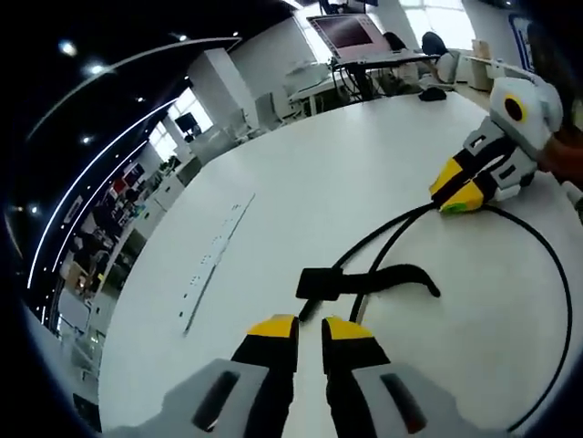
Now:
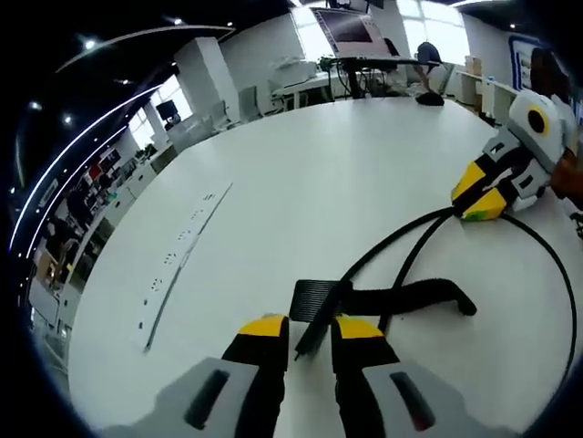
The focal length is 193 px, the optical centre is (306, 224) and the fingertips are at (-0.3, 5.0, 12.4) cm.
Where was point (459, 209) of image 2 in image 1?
[438, 203]
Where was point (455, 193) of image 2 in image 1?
[434, 189]
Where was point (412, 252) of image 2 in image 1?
[387, 243]
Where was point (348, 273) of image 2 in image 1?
[339, 261]
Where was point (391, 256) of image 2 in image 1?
[374, 247]
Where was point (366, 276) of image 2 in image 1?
[353, 263]
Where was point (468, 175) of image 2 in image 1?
[447, 171]
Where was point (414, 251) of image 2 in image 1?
[389, 242]
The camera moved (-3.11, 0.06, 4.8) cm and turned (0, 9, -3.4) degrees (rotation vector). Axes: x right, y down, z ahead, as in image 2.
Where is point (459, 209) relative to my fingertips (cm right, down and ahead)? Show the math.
Match in image 1: (438, 203)
Lens distortion: too large to triangulate
Depth: about 13.8 cm
Right of the camera: about 14.3 cm
Down from the camera: about -1.4 cm
Offset = (right, down, depth) - fingertips = (14.3, -1.4, 13.8) - (-0.3, 5.0, 12.4) = (14.6, -6.4, 1.4) cm
Would the fingertips close on that exact spot? no
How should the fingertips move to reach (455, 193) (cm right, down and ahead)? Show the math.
Match in image 1: (434, 189)
Lens distortion: too large to triangulate
Depth: about 14.0 cm
Right of the camera: about 14.1 cm
Down from the camera: about -2.9 cm
Offset = (right, down, depth) - fingertips = (14.1, -2.9, 14.0) - (-0.3, 5.0, 12.4) = (14.4, -7.9, 1.6) cm
Would the fingertips close on that exact spot? no
